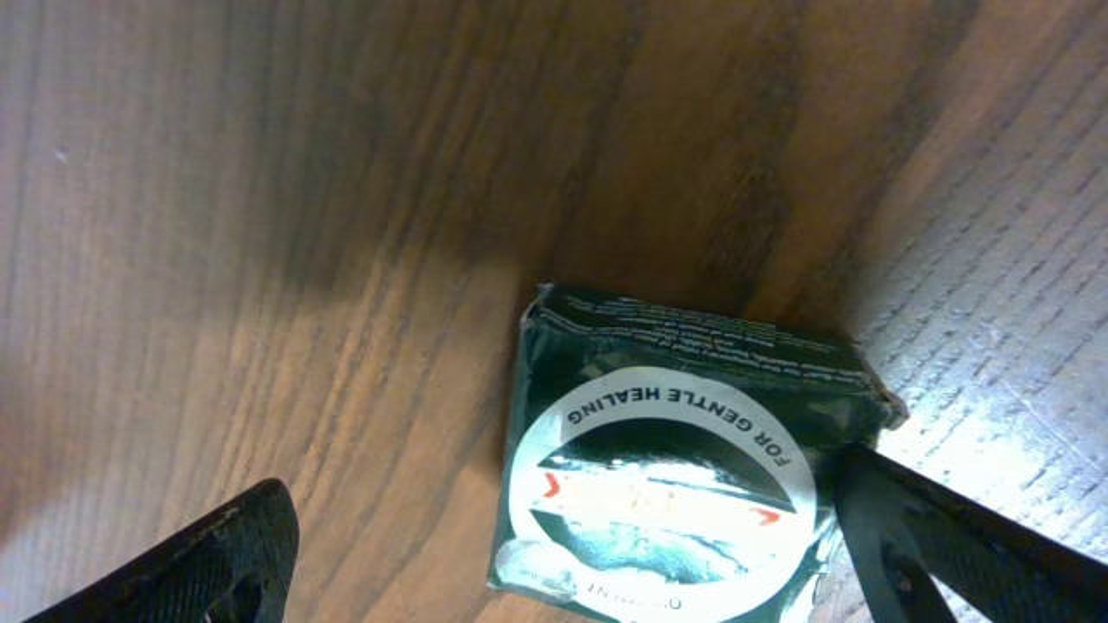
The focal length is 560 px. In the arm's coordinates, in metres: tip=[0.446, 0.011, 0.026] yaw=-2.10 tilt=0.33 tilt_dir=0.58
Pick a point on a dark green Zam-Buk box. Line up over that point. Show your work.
Dark green Zam-Buk box: pixel (689, 412)
Where the gripper would land: (563, 483)
Gap right in the image ≈ 0.021 m
Gap up in the image ≈ 0.017 m
Image right, in the arm's axes = (cos(yaw), sin(yaw)) = (cos(-2.10), sin(-2.10)) = (-0.505, -0.863)
Image up, in the arm's axes = (-sin(yaw), cos(yaw)) = (0.863, -0.505)
Move = gap right · image right + gap up · image up = 0.021 · (-0.505, -0.863) + 0.017 · (0.863, -0.505) = (0.004, -0.027) m
Target = tip + move = (0.446, 0.011) + (0.004, -0.027) = (0.450, -0.016) m
Distance to move = √(0.004² + (-0.027)²) = 0.027 m
Lined up to begin with (within 0.02 m)? 0.027 ≥ 0.02, so no
